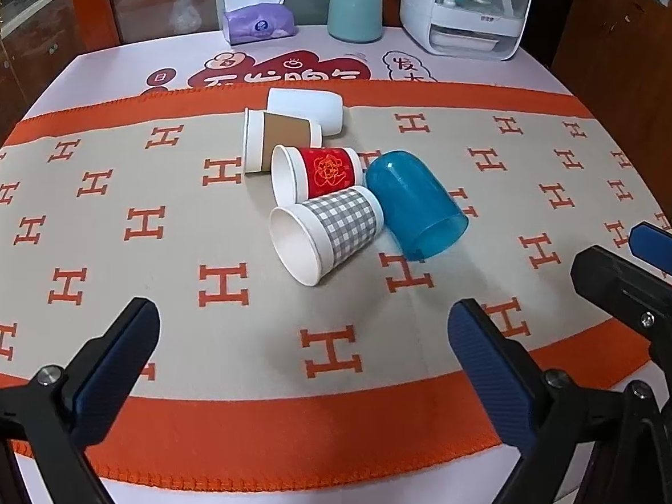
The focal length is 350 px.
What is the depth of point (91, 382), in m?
0.068
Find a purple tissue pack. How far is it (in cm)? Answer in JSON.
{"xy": [259, 20], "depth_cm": 62.3}
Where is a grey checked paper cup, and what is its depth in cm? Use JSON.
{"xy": [327, 231], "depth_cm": 27.9}
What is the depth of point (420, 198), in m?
0.307
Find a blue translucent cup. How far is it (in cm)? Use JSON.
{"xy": [416, 211], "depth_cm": 30.2}
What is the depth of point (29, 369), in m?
0.239
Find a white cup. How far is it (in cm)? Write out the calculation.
Location: (306, 108)
Opposite edges: (266, 109), (343, 116)
Apparent span = sqrt((343 - 266)^2 + (116 - 109)^2) = 77 px
Actual span: about 9.2 cm
Depth = focal length * actual span / apparent span = 350 * 9.2 / 77 = 41.8 cm
